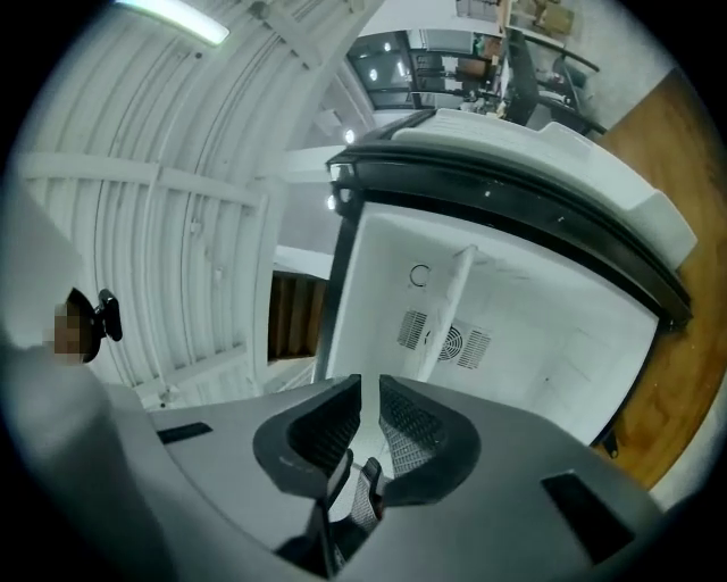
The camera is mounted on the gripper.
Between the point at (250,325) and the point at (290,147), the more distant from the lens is the point at (250,325).
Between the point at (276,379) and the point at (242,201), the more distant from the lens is the point at (276,379).
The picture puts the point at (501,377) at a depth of 0.30m.
